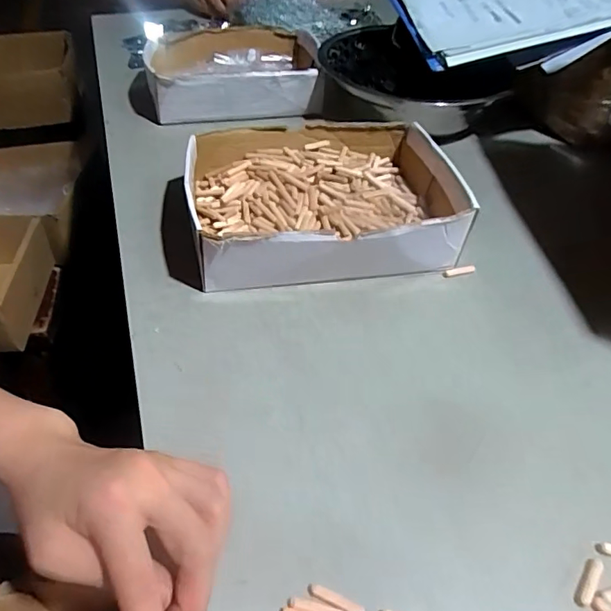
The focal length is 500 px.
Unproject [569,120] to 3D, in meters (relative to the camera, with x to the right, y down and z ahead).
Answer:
(0.320, -0.233, 0.660)

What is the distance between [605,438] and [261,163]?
1.241 feet

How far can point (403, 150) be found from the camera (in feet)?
1.833

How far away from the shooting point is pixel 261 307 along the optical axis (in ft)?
1.425

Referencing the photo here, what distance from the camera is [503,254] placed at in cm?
52.5

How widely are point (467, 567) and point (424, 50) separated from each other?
1.673 feet

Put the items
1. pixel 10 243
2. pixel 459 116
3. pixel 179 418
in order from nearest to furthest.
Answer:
pixel 179 418
pixel 459 116
pixel 10 243

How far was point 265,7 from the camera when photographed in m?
0.828

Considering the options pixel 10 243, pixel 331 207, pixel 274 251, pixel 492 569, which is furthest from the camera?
pixel 10 243

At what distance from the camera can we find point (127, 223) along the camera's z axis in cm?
51.3

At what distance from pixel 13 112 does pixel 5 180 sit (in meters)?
0.202

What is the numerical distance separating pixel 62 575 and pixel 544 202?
58.5 centimetres

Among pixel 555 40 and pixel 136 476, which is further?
pixel 555 40

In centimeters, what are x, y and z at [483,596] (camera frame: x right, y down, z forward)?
(9.6, 16.0, 30.2)

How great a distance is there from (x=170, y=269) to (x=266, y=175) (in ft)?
0.469

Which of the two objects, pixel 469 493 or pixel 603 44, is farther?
pixel 603 44

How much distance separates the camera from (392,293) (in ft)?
1.496

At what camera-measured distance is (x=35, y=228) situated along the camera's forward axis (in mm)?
833

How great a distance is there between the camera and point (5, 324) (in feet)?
2.212

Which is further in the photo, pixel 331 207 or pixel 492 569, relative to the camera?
pixel 331 207

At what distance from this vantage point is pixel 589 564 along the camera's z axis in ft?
1.052

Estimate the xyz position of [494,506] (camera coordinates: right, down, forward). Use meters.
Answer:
(0.114, 0.123, 0.337)

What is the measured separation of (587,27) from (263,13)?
0.500 meters
